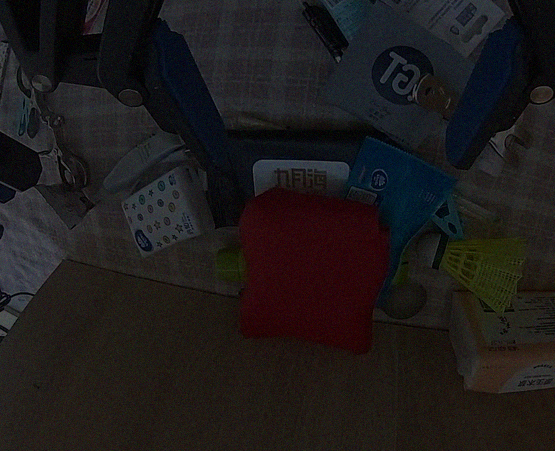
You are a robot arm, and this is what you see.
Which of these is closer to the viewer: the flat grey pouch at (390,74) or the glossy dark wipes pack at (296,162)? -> flat grey pouch
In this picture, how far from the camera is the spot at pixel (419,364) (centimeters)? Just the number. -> 25.5
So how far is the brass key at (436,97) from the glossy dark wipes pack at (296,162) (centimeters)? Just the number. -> 11.1
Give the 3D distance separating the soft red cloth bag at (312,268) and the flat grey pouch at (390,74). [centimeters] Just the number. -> 14.4
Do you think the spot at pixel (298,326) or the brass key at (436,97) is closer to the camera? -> brass key at (436,97)
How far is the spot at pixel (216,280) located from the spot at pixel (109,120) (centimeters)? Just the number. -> 19.6
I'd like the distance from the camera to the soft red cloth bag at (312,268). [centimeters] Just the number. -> 24.4
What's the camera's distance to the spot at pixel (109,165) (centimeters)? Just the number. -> 32.3
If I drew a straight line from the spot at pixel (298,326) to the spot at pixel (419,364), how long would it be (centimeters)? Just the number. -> 10.9
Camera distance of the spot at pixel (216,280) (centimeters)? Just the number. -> 33.1
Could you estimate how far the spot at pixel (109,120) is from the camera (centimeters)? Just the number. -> 30.5
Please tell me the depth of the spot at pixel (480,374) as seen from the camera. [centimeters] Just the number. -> 20.4
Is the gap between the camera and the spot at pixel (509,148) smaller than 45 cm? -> Yes.
